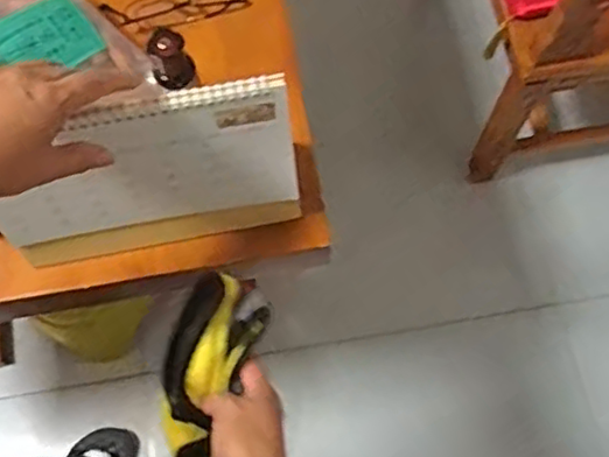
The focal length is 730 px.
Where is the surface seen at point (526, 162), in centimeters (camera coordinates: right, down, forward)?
(46.3, -13.7, 152.4)

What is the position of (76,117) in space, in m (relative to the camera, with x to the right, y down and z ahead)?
(-0.166, -0.081, 0.528)

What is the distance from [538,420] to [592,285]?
0.290 m

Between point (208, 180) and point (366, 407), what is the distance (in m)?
0.912

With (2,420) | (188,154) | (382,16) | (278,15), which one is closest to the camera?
(188,154)

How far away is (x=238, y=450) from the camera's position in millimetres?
503

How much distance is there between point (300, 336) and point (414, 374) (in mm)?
236

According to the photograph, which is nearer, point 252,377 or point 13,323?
point 252,377

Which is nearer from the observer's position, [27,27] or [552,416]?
[27,27]

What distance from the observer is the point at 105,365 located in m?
1.342

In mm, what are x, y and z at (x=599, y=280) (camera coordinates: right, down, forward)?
(586, 104, 1457)

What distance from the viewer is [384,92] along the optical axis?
64.96 inches

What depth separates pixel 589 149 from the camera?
58.62 inches

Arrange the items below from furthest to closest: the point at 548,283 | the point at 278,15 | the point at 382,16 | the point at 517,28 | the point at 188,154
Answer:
the point at 382,16
the point at 548,283
the point at 517,28
the point at 278,15
the point at 188,154

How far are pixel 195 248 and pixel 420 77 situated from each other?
1053mm

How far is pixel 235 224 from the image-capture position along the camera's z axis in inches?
26.99

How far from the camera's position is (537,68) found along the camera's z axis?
1.091 m

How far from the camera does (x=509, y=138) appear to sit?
1.279m

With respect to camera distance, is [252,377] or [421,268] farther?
[421,268]

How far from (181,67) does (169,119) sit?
138 millimetres

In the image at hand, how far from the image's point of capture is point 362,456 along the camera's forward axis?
4.666 ft

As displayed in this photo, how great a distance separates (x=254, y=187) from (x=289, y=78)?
15.3 cm

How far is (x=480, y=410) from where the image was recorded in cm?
141.6
